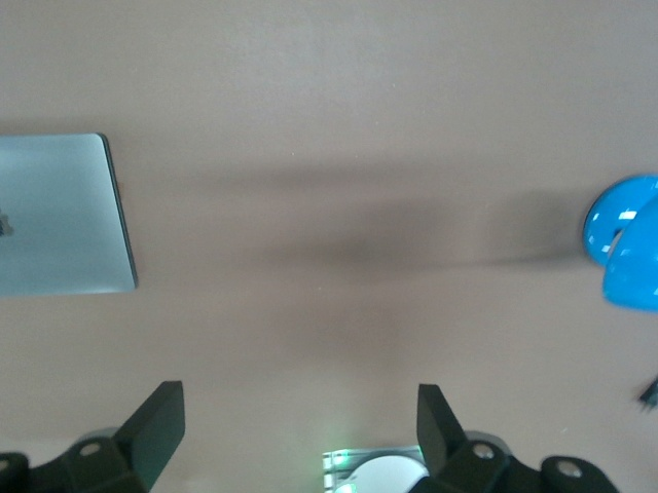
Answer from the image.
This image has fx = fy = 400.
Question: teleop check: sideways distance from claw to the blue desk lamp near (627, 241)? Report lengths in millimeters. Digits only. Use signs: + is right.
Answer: +262

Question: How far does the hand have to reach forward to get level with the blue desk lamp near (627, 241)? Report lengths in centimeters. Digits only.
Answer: 17.2

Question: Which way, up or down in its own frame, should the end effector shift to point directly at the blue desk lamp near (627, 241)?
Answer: up

